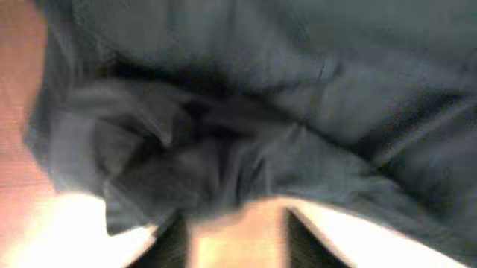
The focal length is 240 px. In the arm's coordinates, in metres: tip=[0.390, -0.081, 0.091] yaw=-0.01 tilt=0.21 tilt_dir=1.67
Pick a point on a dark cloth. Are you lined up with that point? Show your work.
Dark cloth: at (220, 103)
Where the gripper would land: (240, 151)
Gap right in the image ≈ -0.014 m
Gap up in the image ≈ 0.034 m
Image right, in the arm's axes = (cos(yaw), sin(yaw)) = (cos(-0.01), sin(-0.01)) = (1.000, -0.010)
Image up, in the arm's axes = (-sin(yaw), cos(yaw)) = (0.010, 1.000)
Move = gap right · image right + gap up · image up = -0.014 · (1.000, -0.010) + 0.034 · (0.010, 1.000) = (-0.014, 0.034) m
New position = tip + move = (0.390, -0.081) + (-0.014, 0.034) = (0.376, -0.047) m
Distance to move = √((-0.014)² + 0.034²) = 0.037 m
Lined up (within 0.02 m)? 0.037 ≥ 0.02, so no
